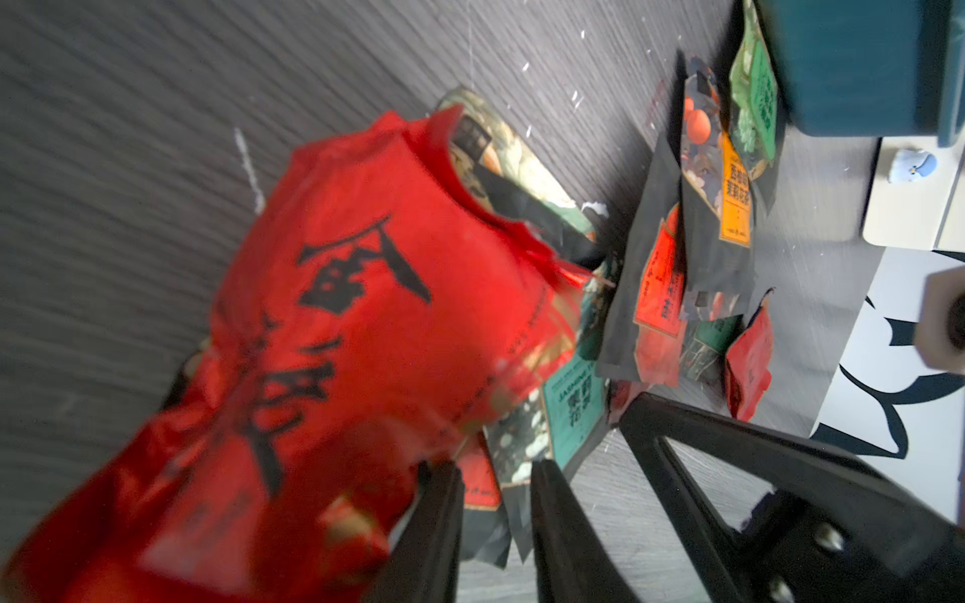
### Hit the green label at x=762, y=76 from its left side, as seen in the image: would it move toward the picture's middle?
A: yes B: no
B

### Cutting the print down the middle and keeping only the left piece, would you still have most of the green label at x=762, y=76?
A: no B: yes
A

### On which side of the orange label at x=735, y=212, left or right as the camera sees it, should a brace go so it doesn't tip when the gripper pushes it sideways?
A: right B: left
A

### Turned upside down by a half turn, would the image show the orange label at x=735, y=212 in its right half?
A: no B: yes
A

